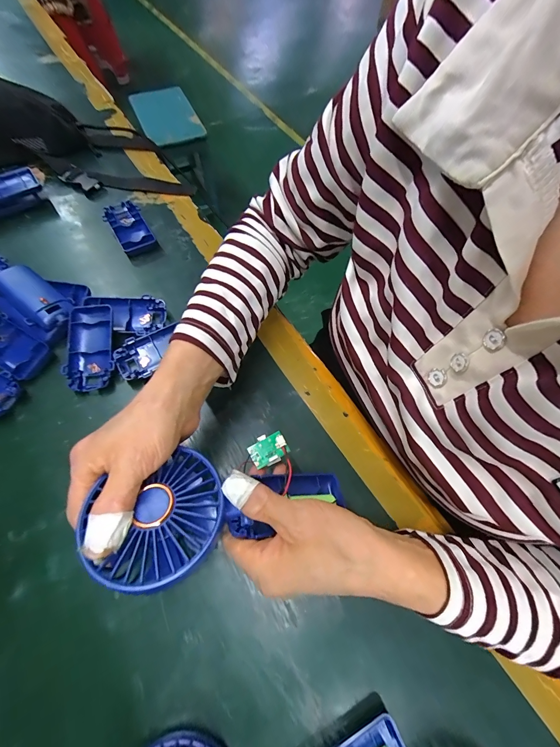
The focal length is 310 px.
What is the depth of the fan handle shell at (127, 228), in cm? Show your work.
Edges: (116, 205), (143, 253)
Physical size: about 7.6 cm
Size in the image = sqrt((143 - 116)^2 + (253 - 205)^2) = 55 px
Distance from the camera = focal length * physical size / size in the image = 310 * 7.6 / 55 = 42.8 cm
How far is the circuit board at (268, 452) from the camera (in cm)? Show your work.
Edges: (250, 459), (285, 440)
Physical size: about 3.2 cm
Size in the image = sqrt((285 - 250)^2 + (459 - 440)^2) = 40 px
Distance from the camera = focal length * physical size / size in the image = 310 * 3.2 / 40 = 24.8 cm
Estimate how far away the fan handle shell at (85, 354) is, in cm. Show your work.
Edges: (86, 305), (89, 393)
Physical size: about 9.5 cm
Size in the image = sqrt((89 - 86)^2 + (393 - 305)^2) = 88 px
Distance from the camera = focal length * physical size / size in the image = 310 * 9.5 / 88 = 33.5 cm
